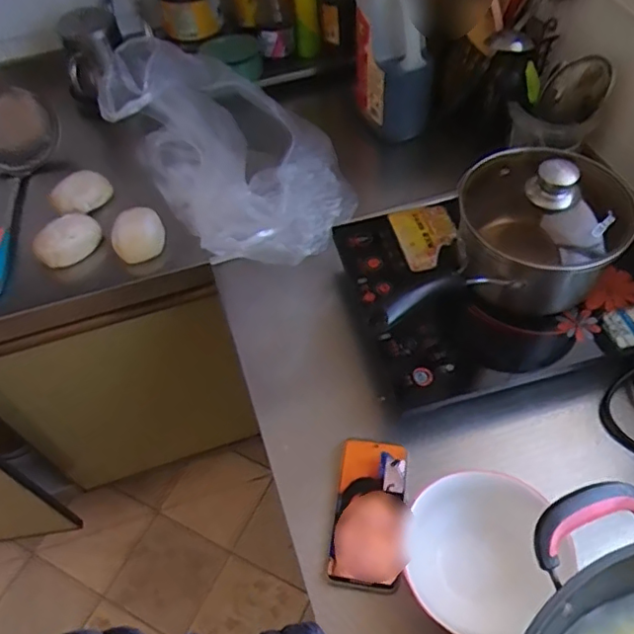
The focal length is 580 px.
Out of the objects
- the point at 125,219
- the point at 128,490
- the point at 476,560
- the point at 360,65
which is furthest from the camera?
the point at 128,490

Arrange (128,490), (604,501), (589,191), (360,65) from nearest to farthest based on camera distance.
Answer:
(604,501)
(589,191)
(360,65)
(128,490)

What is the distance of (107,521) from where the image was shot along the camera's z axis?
133.1 centimetres

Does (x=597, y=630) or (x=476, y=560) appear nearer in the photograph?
(x=597, y=630)

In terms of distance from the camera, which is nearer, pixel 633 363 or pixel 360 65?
pixel 633 363

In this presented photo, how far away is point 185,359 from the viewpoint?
1.120 meters

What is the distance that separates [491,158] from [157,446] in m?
0.955

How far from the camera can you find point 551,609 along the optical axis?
0.407 m

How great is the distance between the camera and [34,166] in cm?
100.5

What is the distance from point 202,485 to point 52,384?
1.587ft

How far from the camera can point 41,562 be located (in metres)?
1.339

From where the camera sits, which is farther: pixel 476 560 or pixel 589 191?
pixel 589 191

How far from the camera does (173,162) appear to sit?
2.918 feet

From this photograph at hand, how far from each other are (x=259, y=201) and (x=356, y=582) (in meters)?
0.472

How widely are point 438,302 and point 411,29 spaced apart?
0.399 m

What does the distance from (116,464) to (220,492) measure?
0.251m

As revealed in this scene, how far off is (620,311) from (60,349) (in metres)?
0.812

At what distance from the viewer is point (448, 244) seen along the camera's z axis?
753mm

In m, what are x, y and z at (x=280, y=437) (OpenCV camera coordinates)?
(-0.042, 0.142, 0.680)

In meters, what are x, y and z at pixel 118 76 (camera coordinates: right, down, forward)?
(-0.275, -0.332, 0.801)

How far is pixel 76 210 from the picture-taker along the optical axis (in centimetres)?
86.0

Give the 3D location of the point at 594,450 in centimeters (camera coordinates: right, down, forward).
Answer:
(31.1, 15.0, 65.3)

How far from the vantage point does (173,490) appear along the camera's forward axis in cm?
135.3
